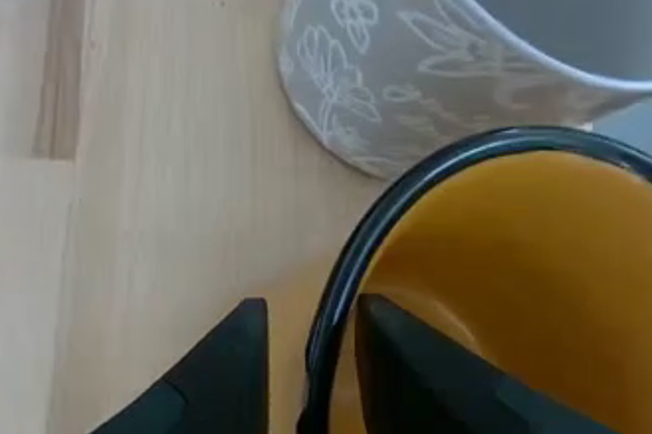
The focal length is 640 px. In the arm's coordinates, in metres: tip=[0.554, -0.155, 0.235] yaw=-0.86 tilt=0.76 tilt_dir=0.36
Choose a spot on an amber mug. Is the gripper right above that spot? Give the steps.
Amber mug: at (549, 246)
Spot straight below the gripper: (128, 409)
Error right in the image: about 0.057 m
Error up in the image: about 0.021 m
Image right, in the arm's axes = (cos(yaw), sin(yaw)) = (cos(-0.86), sin(-0.86)) = (0.652, -0.758)
Image up, in the arm's axes = (-sin(yaw), cos(yaw)) = (0.758, 0.652)
Move = error right * image right + error up * image up = 0.057 * (0.652, -0.758) + 0.021 * (0.758, 0.652) = (0.053, -0.030) m
Target = tip + move = (0.554, -0.155) + (0.053, -0.030) = (0.607, -0.185) m
Distance to move = sqrt(0.053^2 + (-0.030)^2) = 0.061 m
Lined up (within 0.02 m)? 0.061 >= 0.02, so no
